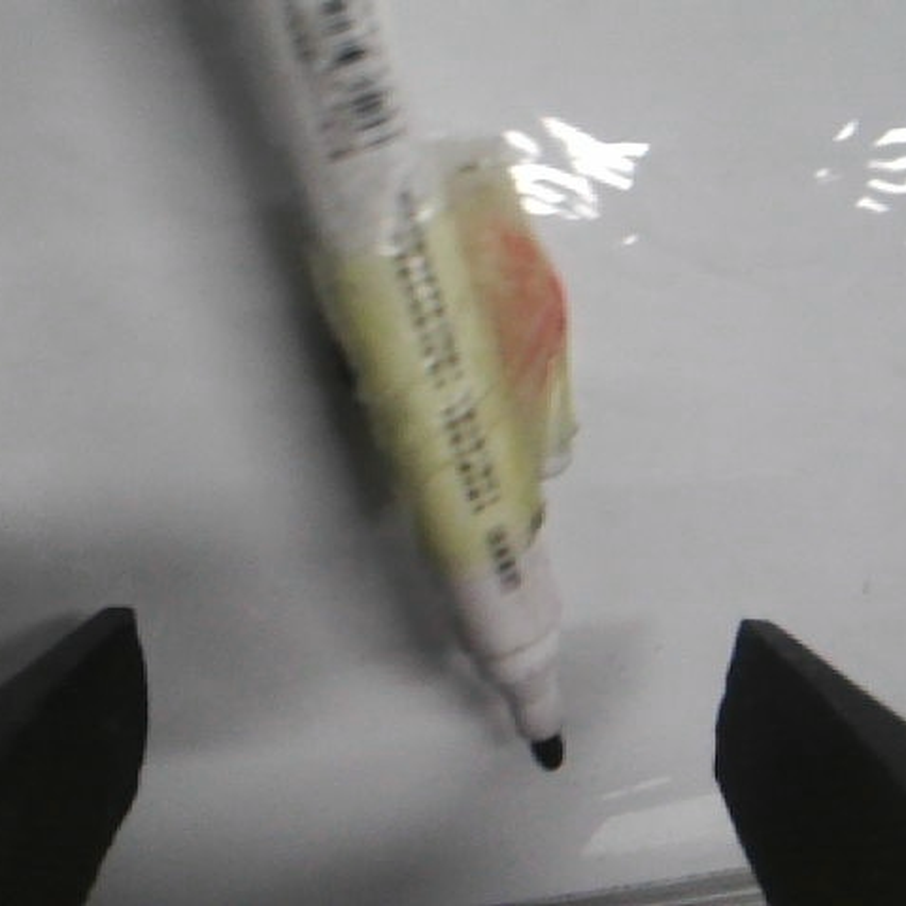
Q: how far should the hand go to the side and up or down to be in front of the white marker pen near 436,404
A: 0.0 inches left, then 1.4 inches up
